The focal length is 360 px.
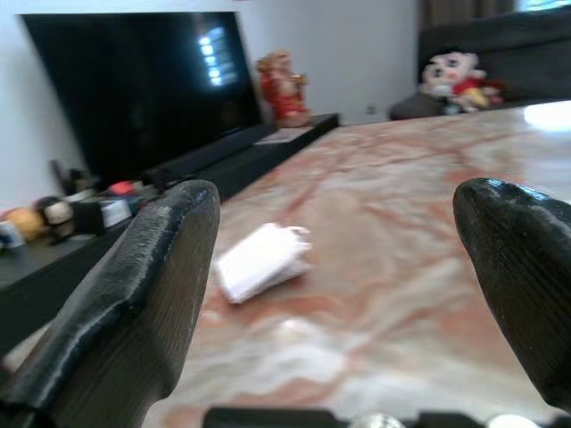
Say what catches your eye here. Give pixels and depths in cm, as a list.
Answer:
- paper (260, 259): 36.9 cm

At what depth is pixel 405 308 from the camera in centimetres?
29.1

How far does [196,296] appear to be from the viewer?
0.269ft

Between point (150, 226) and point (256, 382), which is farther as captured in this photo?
point (256, 382)

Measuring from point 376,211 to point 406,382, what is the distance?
0.852 ft

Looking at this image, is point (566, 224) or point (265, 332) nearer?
point (566, 224)

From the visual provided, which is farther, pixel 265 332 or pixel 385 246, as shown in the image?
pixel 385 246

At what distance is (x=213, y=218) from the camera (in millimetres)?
96

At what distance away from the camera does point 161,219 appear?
70 mm

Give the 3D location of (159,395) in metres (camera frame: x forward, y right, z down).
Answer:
(0.069, -0.024, 0.036)

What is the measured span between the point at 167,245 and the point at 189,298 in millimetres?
17

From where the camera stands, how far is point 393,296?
30.7 centimetres

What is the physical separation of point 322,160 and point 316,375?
538 millimetres

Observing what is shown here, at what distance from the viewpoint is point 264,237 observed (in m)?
0.41

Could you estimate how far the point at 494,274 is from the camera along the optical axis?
3.27 inches

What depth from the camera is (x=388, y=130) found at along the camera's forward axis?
2.783 ft

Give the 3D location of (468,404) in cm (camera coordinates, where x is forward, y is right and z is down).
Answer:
(20.7, 10.7, 11.3)

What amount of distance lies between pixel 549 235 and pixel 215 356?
27.2cm
